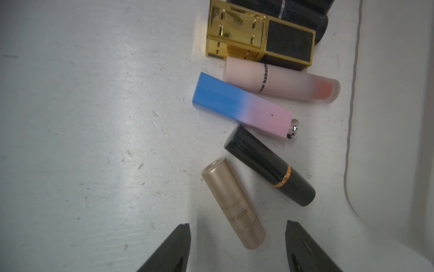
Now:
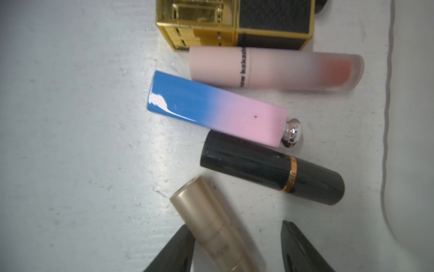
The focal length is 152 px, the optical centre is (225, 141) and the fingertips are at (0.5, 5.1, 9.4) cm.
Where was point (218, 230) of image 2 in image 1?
[238, 199]
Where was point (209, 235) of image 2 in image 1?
[232, 203]
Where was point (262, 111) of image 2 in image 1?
[277, 112]
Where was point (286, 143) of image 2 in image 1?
[289, 136]
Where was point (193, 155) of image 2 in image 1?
[216, 142]
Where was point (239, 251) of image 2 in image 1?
[253, 215]
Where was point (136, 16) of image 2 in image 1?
[176, 22]
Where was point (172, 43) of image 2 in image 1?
[207, 50]
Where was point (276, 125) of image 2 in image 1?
[285, 122]
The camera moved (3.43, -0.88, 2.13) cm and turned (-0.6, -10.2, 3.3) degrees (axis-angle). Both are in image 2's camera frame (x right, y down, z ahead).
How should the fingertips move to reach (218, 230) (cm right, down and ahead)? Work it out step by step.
Same point in image 1: (238, 199)
Lens distortion: small
Corrected for the turn = (238, 199) rotated by (0.6, 10.2, -3.3) degrees = (269, 197)
Disparity in x = 269 - 218 = 51 px
Pixels from centre = 269 - 225 = 44 px
Depth = (focal length * move right - pixels from centre * move ahead) / disparity = (152 * 3.43 - 44 * 2.13) / 51 = (521.36 - 93.72) / 51 = 427.64 / 51 = 8.4 cm
Right of the camera: about -0.4 cm
Down from the camera: about 4.6 cm
Offset = (right, down, depth) - fingertips = (-0.4, 4.6, 8.4) - (0.5, 5.1, 9.4) = (-0.9, -0.5, -1.0) cm
Between the fingers? yes
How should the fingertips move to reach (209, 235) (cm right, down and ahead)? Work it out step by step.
Same point in image 1: (232, 203)
Lens distortion: small
Corrected for the turn = (232, 203) rotated by (0.6, 10.2, -3.3) degrees = (263, 201)
Disparity in x = 263 - 209 = 54 px
Pixels from centre = 263 - 225 = 38 px
Depth = (focal length * move right - pixels from centre * move ahead) / disparity = (152 * 3.43 - 38 * 2.13) / 54 = (521.36 - 80.94) / 54 = 440.42 / 54 = 8.2 cm
Right of the camera: about -0.9 cm
Down from the camera: about 4.7 cm
Offset = (right, down, depth) - fingertips = (-0.9, 4.7, 8.2) - (0.5, 5.1, 9.4) = (-1.4, -0.4, -1.2) cm
Between the fingers? yes
